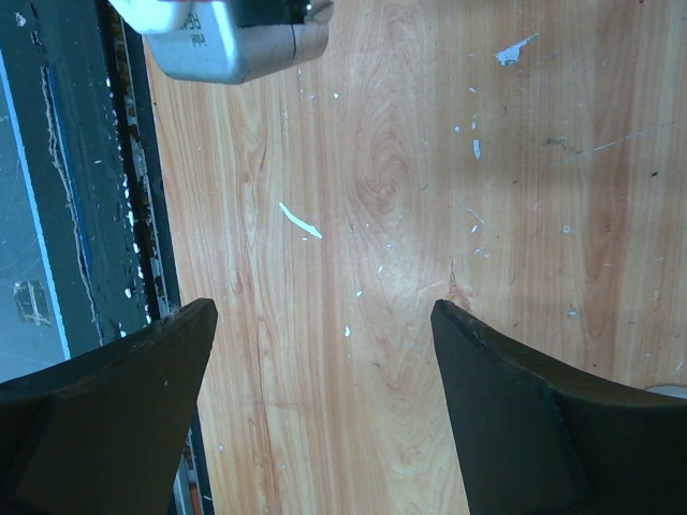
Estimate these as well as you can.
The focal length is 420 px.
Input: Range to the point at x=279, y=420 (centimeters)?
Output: 29.3 centimeters.
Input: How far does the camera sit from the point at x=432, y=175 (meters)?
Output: 0.208 meters.
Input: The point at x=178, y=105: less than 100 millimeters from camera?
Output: No.
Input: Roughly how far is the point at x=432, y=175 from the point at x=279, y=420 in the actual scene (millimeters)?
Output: 198 millimeters.
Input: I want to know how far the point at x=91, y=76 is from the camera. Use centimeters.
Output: 29.9 centimeters.
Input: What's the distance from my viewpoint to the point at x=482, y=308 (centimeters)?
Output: 21.2 centimeters.
